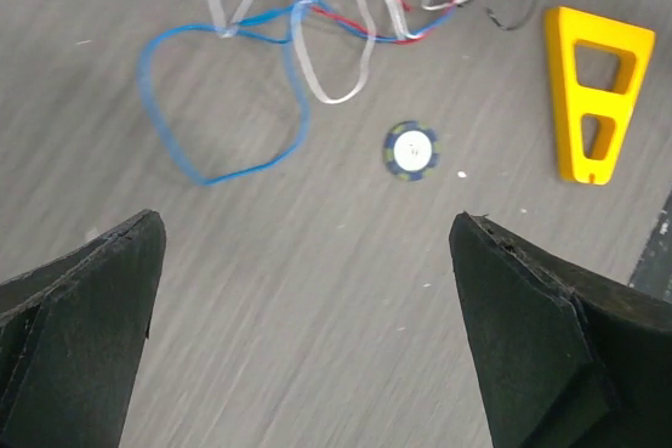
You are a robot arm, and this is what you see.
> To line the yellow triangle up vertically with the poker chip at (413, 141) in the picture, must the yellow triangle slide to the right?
No
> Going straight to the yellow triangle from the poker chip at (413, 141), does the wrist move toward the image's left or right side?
Right
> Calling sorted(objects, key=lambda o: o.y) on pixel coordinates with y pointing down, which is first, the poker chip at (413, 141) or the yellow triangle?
The yellow triangle
